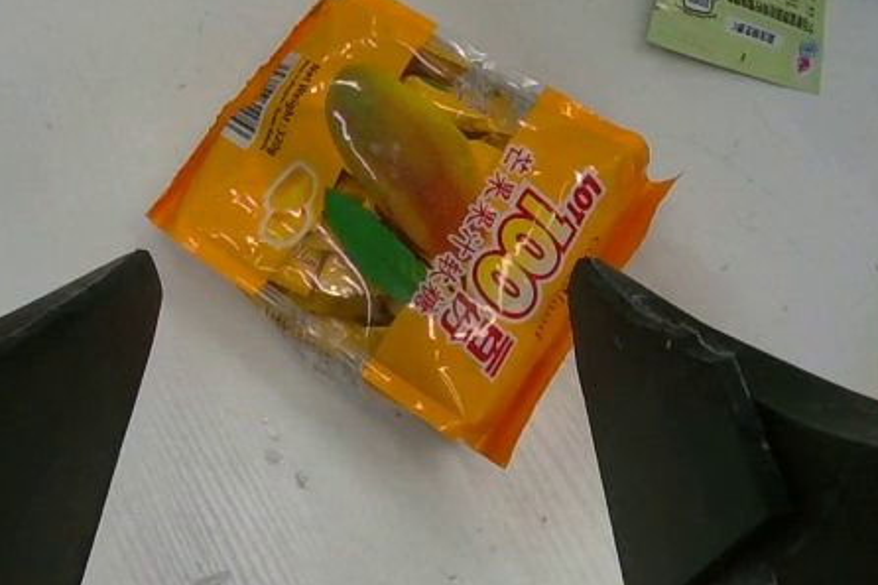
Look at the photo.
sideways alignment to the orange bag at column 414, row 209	Right: 13 mm
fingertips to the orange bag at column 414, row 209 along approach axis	91 mm
